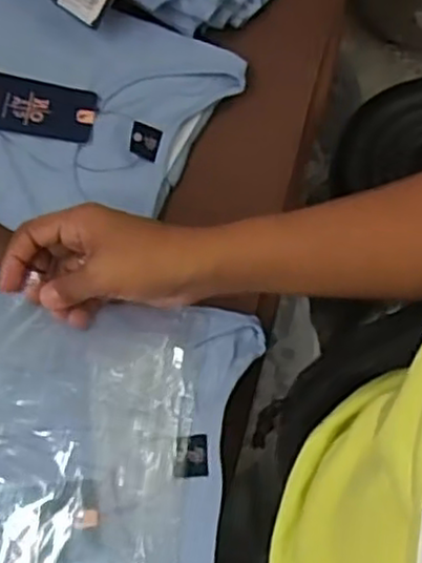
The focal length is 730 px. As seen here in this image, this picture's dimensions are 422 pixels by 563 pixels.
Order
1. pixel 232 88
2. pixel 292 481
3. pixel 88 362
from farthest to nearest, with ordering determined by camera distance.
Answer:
pixel 232 88
pixel 88 362
pixel 292 481

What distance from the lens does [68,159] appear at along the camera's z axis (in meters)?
0.554

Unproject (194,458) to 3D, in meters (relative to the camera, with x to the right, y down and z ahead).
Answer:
(-0.010, 0.108, 0.442)

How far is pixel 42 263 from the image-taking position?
48.0 centimetres

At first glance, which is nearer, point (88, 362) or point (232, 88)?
point (88, 362)

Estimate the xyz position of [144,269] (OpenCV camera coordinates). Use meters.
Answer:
(-0.040, -0.007, 0.437)

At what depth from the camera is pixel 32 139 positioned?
555 mm

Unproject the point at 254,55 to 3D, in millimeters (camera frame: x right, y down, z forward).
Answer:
(36, -188, 620)

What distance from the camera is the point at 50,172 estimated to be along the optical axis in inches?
21.58

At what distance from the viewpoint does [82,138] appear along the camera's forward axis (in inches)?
22.02

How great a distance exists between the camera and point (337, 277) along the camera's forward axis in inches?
17.16

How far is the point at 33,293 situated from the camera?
47.6 cm

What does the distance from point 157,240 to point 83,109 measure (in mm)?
175

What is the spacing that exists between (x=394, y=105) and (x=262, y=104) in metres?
0.495

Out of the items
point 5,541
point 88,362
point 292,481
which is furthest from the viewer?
point 88,362

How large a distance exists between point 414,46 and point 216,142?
124.4 centimetres

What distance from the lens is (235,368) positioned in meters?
0.481

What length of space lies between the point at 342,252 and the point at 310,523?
0.542 ft

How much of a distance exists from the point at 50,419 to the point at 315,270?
0.186 m

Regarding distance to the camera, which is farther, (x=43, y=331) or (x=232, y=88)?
(x=232, y=88)

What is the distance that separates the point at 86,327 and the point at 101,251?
6.3 centimetres

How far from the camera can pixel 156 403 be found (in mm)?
454

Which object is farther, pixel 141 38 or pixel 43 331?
pixel 141 38
